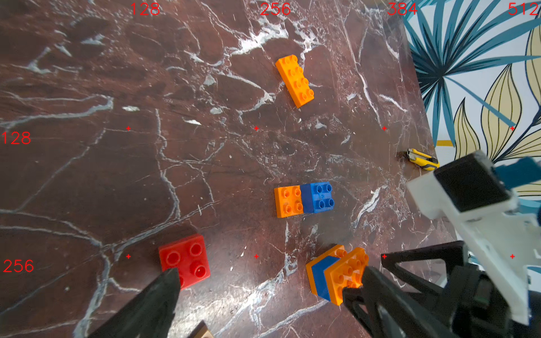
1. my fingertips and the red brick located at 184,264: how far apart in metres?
I'd put it at 0.083 metres.
